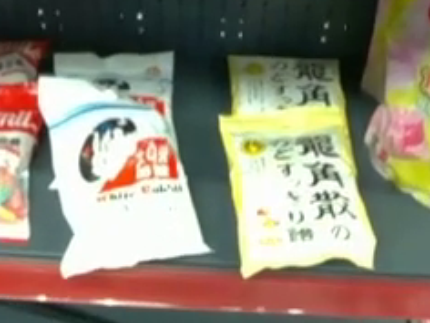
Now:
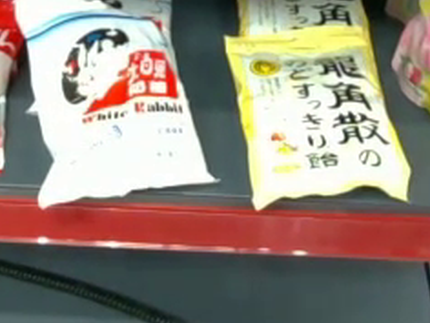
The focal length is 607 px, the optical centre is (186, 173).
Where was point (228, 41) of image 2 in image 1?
[222, 120]
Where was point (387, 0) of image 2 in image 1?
[362, 78]
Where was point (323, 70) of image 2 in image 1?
[303, 150]
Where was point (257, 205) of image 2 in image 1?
[245, 274]
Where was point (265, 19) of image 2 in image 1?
[254, 98]
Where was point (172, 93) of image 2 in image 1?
[173, 175]
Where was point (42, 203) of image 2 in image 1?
[64, 273]
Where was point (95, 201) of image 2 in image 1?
[109, 271]
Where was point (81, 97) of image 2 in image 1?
[95, 177]
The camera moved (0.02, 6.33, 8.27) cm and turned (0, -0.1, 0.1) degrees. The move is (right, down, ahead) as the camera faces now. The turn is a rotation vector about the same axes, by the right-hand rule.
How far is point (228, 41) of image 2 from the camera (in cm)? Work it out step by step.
In image 1: (222, 120)
Lens distortion: small
Corrected for the turn = (222, 120) rotated by (0, 0.1, -0.1) degrees = (223, 120)
Disparity in y = 120 − 41 = 79 px
Pixels from centre = 120 − 173 = -53 px
Depth = (focal length × move down − pixels from centre × move ahead) ÷ disparity = (607 × 6.33 − (-53) × 8.27) ÷ 79 = (3842.31 − (-438.31)) ÷ 79 = 4280.62 ÷ 79 = 54.2 cm
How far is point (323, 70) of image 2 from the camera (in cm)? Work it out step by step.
In image 1: (303, 150)
Lens distortion: small
Corrected for the turn = (303, 150) rotated by (0, 0.1, -0.1) degrees = (304, 150)
Disparity in y = 150 − 70 = 80 px
Pixels from centre = 150 − 173 = -23 px
Depth = (focal length × move down − pixels from centre × move ahead) ÷ disparity = (607 × 6.33 − (-23) × 8.27) ÷ 80 = (3842.31 − (-190.21)) ÷ 80 = 4032.52 ÷ 80 = 50.4 cm
